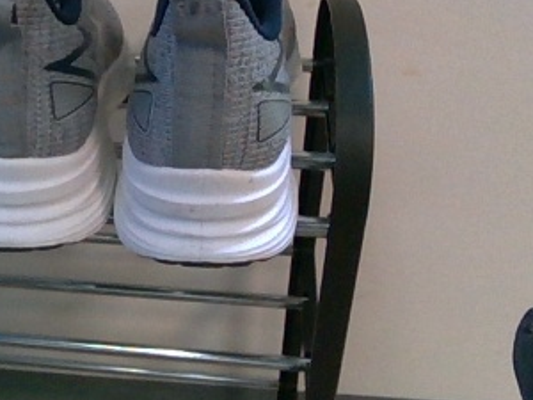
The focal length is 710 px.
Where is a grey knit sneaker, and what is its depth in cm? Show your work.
Pixel: (205, 196)
Opposite edges: (130, 97), (288, 97)
Span in pixels = 288 - 130 = 158 px
Real span ≈ 6.7 cm
Distance from the camera = focal length · real span / span in pixels = 710 · 6.7 / 158 = 30.1 cm
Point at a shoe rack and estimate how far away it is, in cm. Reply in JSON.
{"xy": [343, 98], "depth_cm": 30.1}
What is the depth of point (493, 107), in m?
0.53
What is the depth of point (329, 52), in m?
0.35
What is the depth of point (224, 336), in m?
0.72
